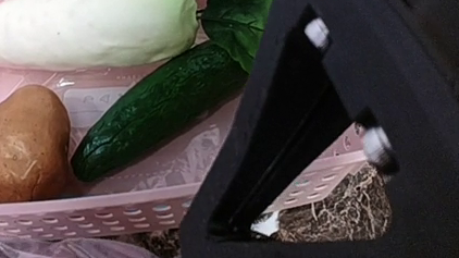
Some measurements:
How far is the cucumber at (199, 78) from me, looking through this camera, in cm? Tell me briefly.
The cucumber at (199, 78) lies at roughly 24.7 cm from the camera.

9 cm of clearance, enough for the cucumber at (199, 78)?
Yes.

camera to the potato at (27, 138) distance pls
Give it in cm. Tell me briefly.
The estimated depth of the potato at (27, 138) from the camera is 19.7 cm.

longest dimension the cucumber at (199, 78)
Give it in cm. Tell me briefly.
Physically, the cucumber at (199, 78) is about 12.7 cm in length.

